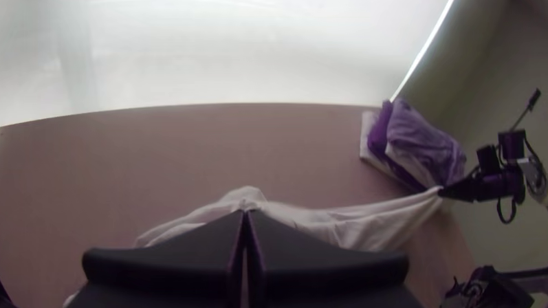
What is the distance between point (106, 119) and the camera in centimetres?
39.5

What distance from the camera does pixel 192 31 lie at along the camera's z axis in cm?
49.6

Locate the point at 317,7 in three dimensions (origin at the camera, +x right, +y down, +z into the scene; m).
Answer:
(0.136, -0.413, 0.578)

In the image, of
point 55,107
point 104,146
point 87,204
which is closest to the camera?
point 87,204

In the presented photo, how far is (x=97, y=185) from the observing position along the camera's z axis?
308mm

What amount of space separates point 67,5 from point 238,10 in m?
0.41

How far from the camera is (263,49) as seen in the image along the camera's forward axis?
0.62 meters

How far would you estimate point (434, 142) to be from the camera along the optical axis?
52.3cm

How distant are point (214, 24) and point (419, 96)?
1.24m

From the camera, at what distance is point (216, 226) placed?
77 millimetres

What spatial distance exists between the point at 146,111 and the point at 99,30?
234 mm

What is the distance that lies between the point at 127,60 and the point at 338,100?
781 millimetres

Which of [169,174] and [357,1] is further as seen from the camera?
[357,1]

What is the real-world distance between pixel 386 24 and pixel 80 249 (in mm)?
1043

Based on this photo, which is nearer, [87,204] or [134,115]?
[87,204]

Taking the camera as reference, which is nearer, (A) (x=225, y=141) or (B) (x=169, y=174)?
(B) (x=169, y=174)

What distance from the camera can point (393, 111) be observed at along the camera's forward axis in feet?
1.86

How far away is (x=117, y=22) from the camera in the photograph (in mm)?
381

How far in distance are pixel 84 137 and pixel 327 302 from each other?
487 mm

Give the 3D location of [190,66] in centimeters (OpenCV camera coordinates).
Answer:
(-21.4, -23.3, 56.8)

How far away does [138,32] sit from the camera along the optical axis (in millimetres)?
429

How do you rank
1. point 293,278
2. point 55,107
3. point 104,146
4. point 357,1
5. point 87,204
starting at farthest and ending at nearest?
1. point 357,1
2. point 55,107
3. point 104,146
4. point 87,204
5. point 293,278

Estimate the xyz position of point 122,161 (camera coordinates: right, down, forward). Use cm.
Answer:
(-26.4, 1.4, 35.3)
